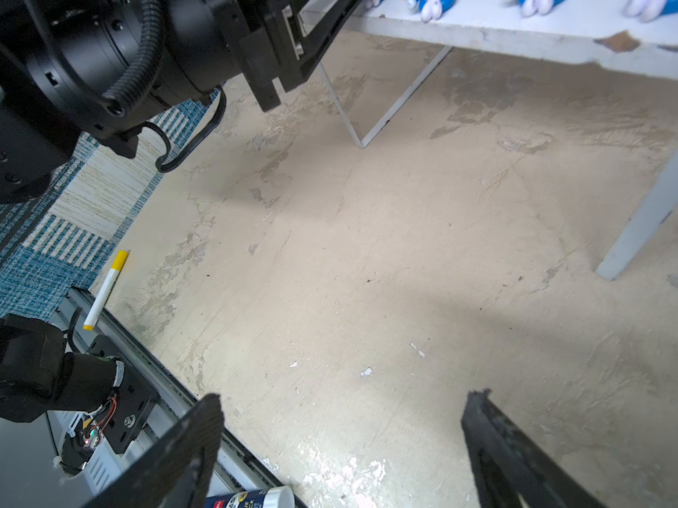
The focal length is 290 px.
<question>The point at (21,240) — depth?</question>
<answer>533 millimetres</answer>
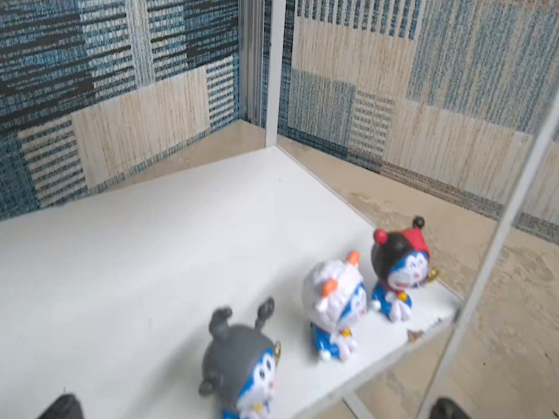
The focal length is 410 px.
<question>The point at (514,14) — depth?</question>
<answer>513 millimetres</answer>
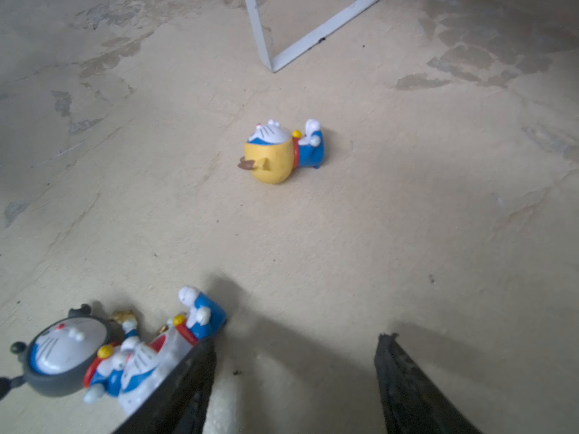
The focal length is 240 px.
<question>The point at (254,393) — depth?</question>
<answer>105 millimetres</answer>
